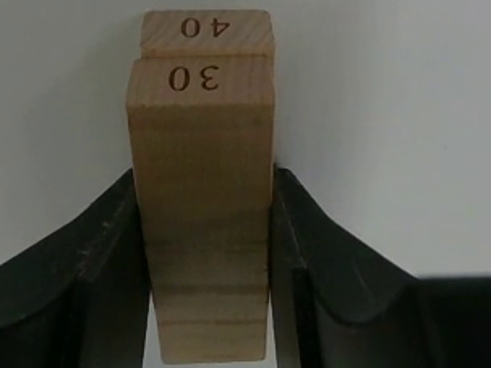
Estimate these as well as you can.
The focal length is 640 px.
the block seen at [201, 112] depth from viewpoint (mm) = 105
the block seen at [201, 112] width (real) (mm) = 24
